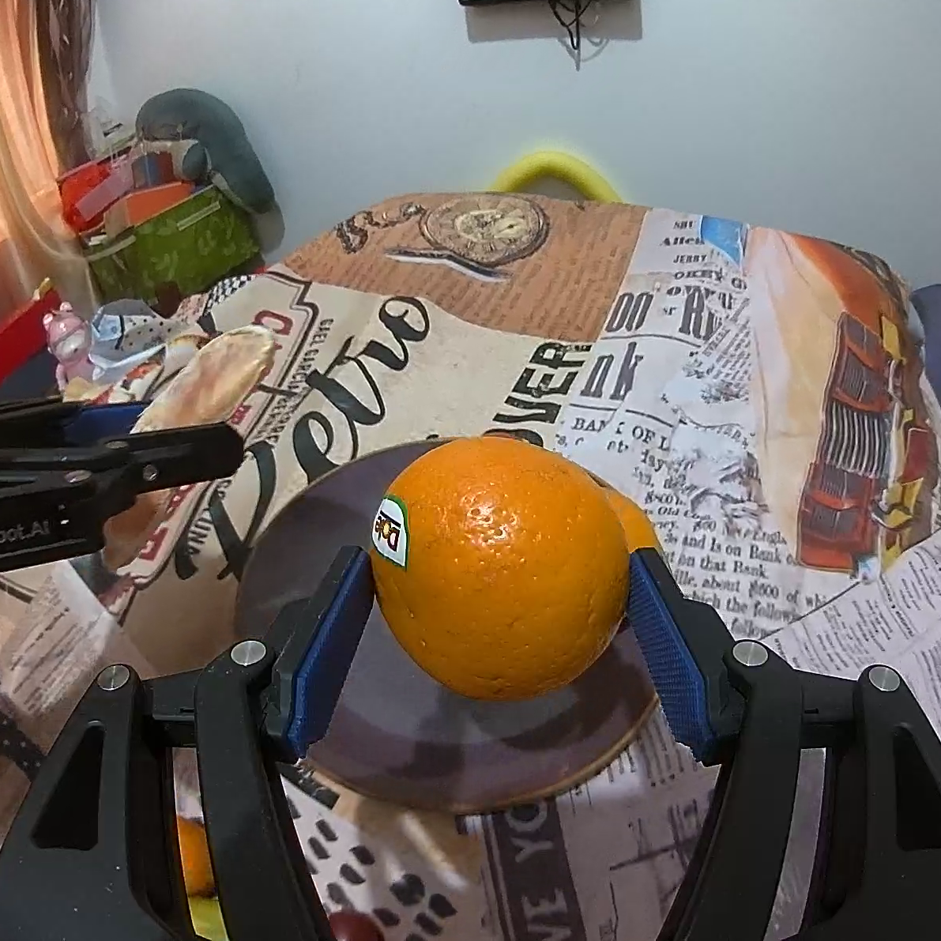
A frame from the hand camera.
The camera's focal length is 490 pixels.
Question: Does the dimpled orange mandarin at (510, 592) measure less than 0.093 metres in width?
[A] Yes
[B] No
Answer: A

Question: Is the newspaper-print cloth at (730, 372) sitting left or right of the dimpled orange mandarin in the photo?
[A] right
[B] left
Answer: A

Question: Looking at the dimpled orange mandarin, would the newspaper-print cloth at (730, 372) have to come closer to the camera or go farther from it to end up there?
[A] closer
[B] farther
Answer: A

